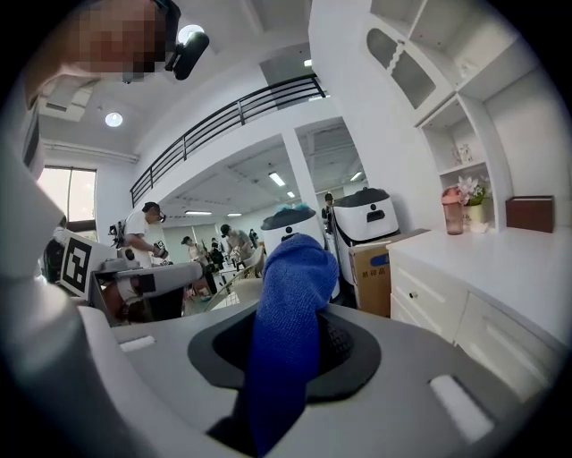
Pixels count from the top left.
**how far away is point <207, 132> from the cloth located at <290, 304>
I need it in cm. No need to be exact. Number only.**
328

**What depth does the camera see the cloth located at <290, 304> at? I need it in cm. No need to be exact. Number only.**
8

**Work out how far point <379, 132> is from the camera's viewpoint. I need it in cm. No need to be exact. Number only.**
97

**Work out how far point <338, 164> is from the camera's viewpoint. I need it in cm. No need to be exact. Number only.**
391

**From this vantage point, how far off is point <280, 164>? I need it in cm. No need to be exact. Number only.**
317

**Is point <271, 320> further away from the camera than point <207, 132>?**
nope

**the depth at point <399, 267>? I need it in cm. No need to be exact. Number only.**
42

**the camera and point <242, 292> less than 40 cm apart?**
nope

